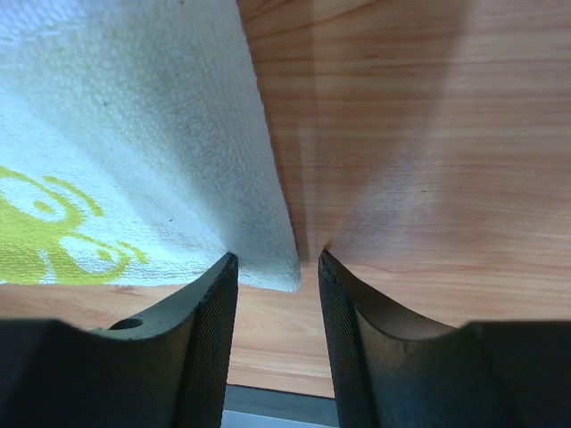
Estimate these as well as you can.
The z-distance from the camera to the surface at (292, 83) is nine centimetres.
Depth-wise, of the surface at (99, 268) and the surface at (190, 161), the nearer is the surface at (190, 161).
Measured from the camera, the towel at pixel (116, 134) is ten centimetres away.
